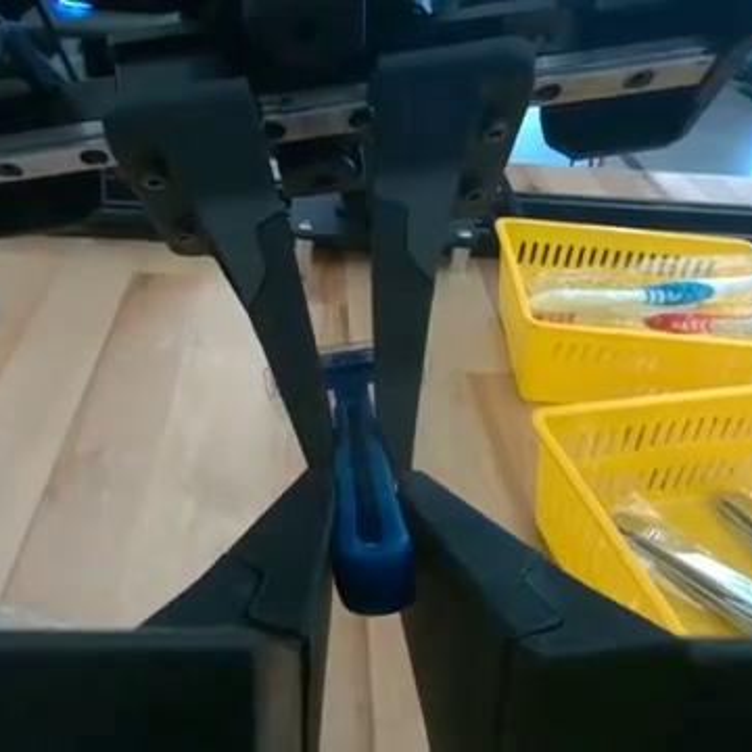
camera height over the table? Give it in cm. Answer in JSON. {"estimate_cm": 23.0}
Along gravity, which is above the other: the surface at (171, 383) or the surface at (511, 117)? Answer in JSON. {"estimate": "surface at (511, 117)"}
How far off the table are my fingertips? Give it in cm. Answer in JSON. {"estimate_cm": 14.7}
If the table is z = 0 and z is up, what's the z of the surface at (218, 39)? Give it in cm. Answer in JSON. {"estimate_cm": 19.5}
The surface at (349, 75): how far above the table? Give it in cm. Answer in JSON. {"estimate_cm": 18.9}
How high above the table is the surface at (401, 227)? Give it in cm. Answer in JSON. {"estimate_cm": 17.0}
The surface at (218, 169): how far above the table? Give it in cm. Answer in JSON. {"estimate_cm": 17.7}
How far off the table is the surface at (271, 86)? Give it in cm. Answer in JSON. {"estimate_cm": 18.6}
